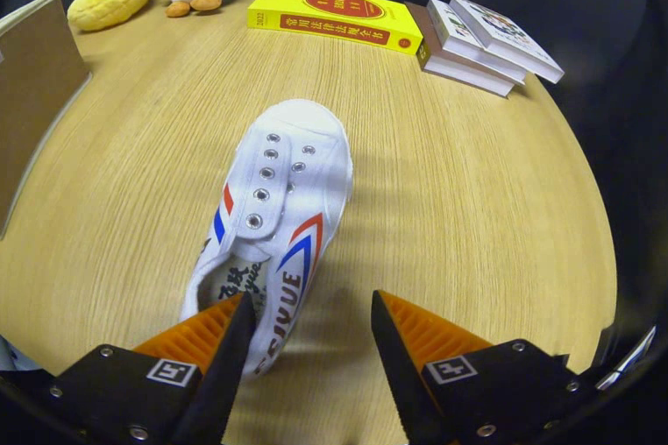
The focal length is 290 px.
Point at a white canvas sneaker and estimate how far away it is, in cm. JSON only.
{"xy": [275, 206], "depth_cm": 16.9}
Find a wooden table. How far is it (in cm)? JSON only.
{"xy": [486, 206], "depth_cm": 24.5}
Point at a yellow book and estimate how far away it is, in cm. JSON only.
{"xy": [337, 17], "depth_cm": 34.4}
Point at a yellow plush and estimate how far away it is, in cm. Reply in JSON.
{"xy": [109, 2], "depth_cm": 30.2}
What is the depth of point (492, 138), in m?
0.302
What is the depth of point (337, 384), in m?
0.150
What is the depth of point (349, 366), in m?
0.158
